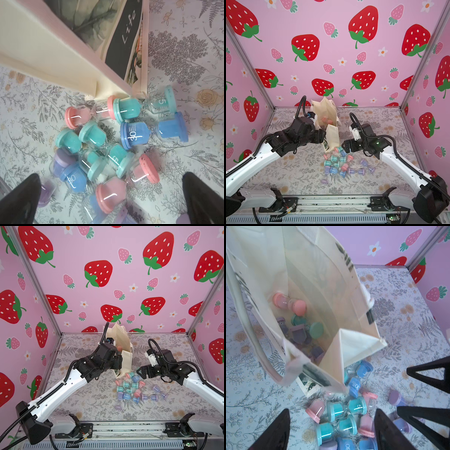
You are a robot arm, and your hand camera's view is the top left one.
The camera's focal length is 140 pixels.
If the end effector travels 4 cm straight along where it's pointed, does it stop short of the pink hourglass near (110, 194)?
Yes
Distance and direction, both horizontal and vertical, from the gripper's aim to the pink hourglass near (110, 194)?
Left: 0 cm, down: 14 cm
